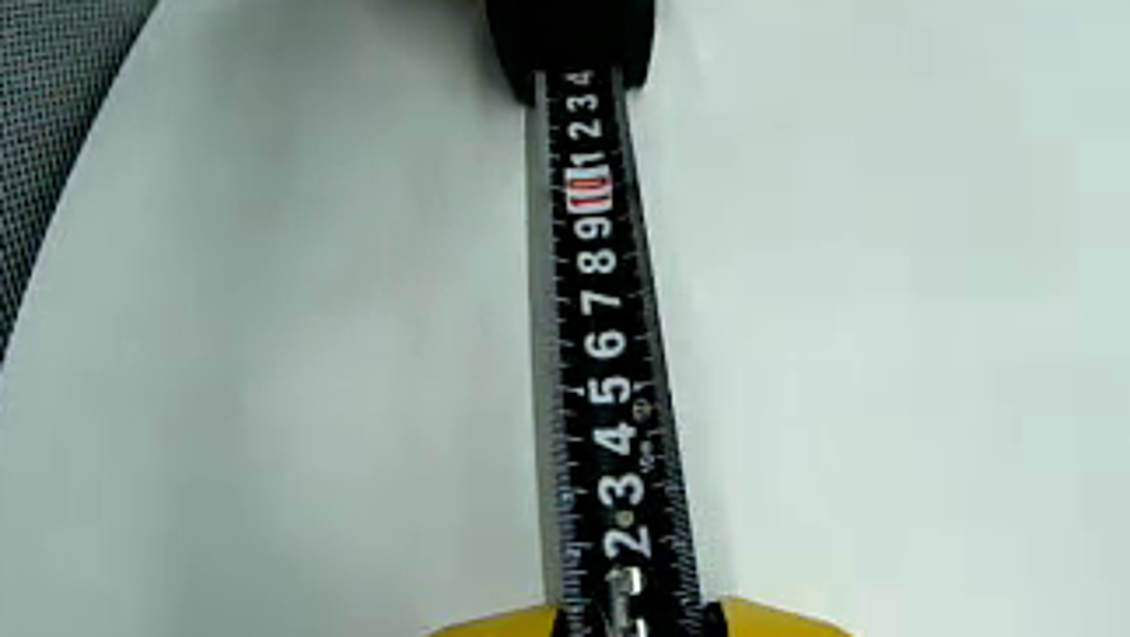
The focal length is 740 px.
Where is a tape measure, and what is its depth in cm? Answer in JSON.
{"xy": [624, 558], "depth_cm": 11.6}
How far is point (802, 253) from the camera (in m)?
0.165
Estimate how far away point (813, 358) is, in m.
0.148
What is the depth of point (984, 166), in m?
0.178
